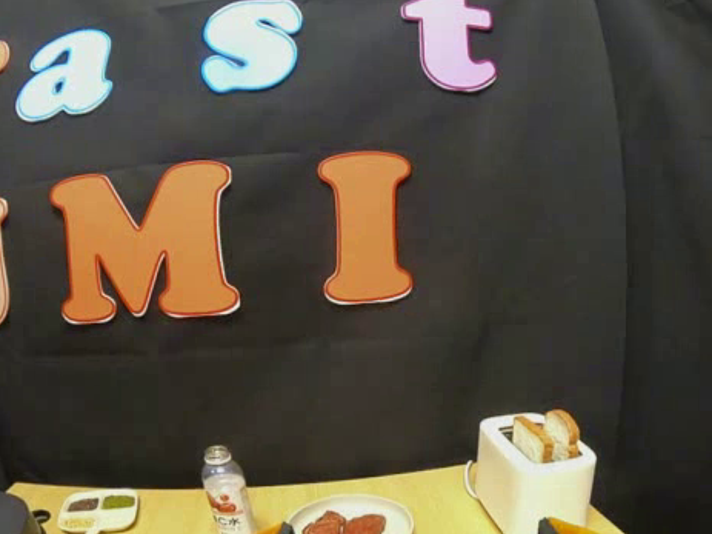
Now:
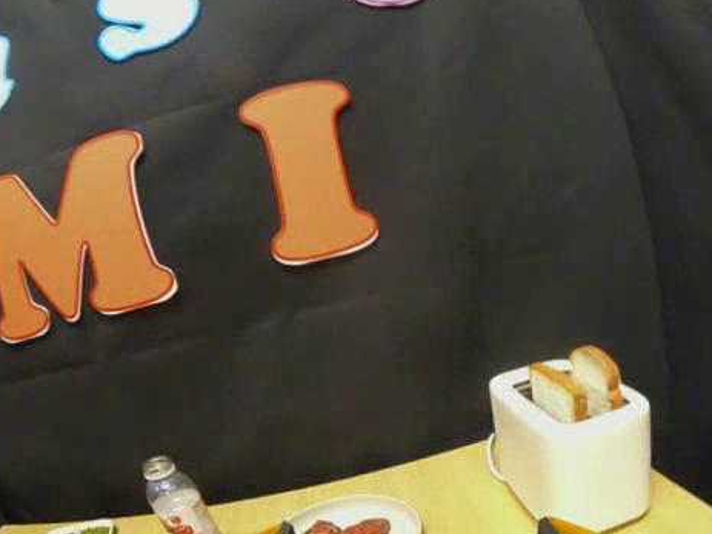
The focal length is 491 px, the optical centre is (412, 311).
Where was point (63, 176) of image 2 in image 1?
[153, 189]
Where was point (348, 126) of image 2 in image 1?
[404, 196]
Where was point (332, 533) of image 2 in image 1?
[340, 521]
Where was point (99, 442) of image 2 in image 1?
[130, 421]
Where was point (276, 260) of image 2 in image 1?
[325, 298]
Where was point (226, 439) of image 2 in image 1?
[247, 435]
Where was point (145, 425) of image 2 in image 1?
[177, 413]
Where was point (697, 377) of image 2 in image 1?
[639, 442]
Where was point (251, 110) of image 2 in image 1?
[328, 167]
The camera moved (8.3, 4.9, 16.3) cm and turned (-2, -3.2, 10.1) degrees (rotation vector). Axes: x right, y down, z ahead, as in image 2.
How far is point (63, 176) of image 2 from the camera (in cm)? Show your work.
In image 1: (153, 189)
Lens distortion: too large to triangulate
Depth ~ 57.9 cm
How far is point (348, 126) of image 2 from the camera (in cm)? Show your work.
In image 1: (404, 196)
Lens distortion: too large to triangulate
Depth ~ 65.1 cm
